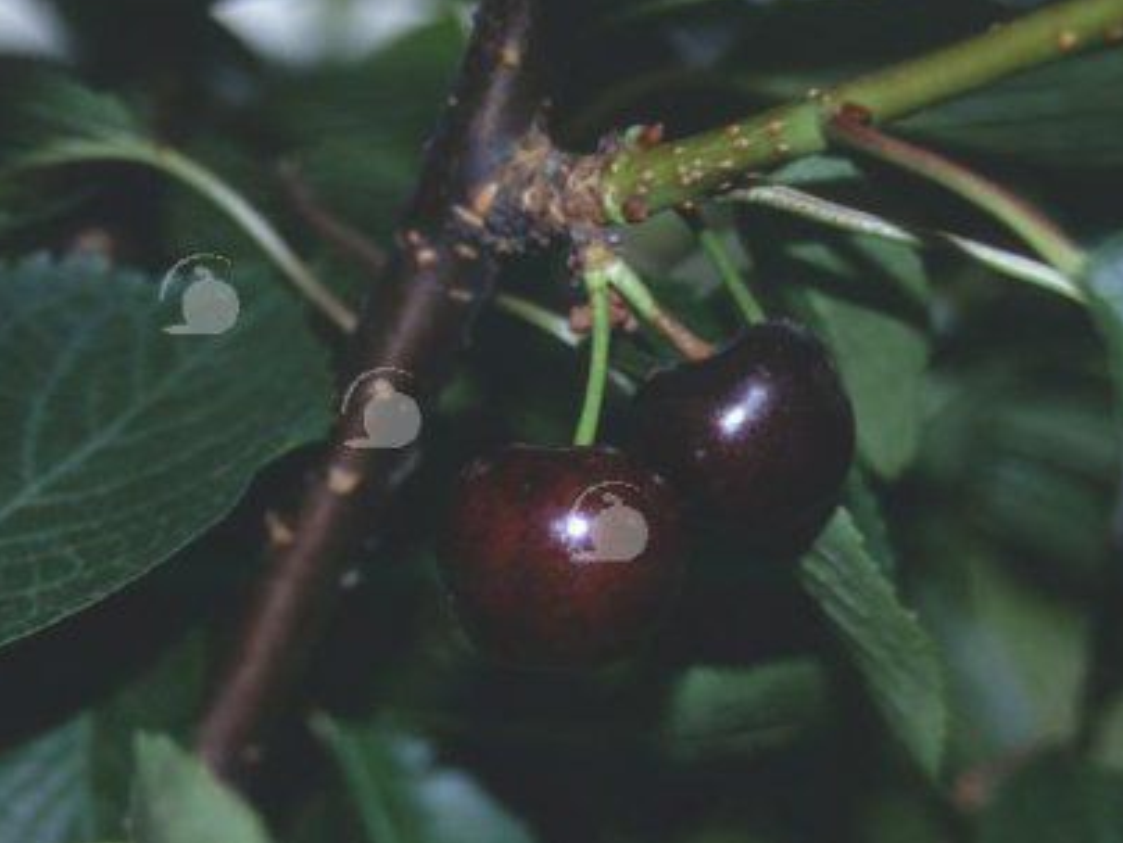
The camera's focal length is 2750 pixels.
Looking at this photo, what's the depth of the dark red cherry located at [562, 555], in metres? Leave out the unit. 0.249
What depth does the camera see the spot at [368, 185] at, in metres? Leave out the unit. 0.337
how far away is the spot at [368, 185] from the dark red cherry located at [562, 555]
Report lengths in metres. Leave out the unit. 0.103
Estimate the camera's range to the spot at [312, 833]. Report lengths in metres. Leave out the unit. 0.346
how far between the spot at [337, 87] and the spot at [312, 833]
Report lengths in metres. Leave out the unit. 0.099
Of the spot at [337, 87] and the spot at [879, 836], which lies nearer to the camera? spot at [337, 87]
